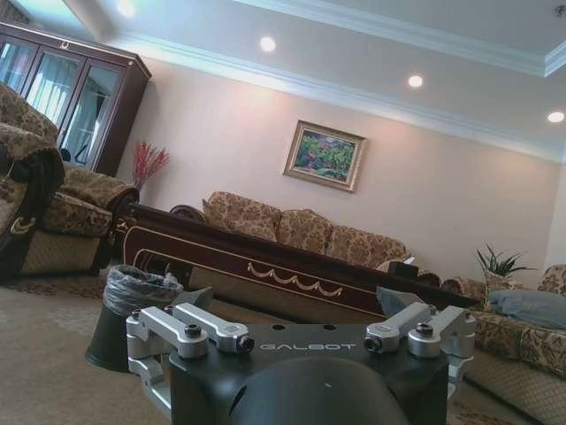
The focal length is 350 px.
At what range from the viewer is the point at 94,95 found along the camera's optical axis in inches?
139.90

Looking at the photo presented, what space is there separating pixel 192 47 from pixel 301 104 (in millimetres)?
1409

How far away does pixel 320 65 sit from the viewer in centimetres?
362.5

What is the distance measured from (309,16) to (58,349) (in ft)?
9.836

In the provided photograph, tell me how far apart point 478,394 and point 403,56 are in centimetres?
272.8

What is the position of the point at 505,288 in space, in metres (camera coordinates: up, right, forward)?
(-0.493, 1.522, 2.297)

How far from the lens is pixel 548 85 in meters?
2.978

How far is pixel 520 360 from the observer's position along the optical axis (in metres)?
1.731

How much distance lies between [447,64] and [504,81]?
0.542 meters

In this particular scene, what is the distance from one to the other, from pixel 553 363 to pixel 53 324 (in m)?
2.034

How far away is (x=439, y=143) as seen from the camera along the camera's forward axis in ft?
12.549

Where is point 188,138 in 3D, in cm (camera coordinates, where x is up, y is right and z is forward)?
(85.2, -100.3, 386.0)

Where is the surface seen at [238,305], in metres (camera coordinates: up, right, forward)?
(-0.713, -0.315, 2.705)

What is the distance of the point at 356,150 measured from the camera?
3.813 metres

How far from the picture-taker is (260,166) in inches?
150.08

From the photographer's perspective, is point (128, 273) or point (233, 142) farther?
point (233, 142)

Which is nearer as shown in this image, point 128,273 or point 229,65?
point 128,273

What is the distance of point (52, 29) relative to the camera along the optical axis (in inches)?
157.15

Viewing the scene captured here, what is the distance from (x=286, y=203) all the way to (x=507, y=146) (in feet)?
8.332

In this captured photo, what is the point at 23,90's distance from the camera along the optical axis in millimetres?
3468

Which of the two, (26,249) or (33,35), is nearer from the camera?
(26,249)

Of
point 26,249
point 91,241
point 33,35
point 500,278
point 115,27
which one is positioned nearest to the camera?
point 26,249

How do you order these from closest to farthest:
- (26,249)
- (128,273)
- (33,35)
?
(128,273) < (26,249) < (33,35)
